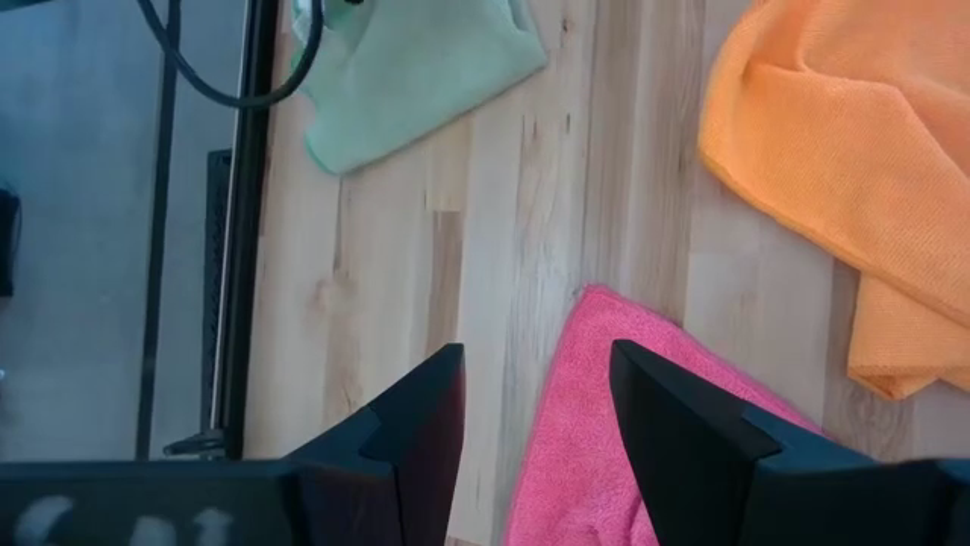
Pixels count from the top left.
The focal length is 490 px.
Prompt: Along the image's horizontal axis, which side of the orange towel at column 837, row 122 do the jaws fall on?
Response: Left

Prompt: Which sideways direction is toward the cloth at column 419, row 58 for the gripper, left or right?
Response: Left

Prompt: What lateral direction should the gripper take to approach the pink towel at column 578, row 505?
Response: Right

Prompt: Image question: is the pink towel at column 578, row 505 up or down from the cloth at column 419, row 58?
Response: Down

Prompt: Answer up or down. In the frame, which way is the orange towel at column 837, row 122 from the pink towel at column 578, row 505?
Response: Up

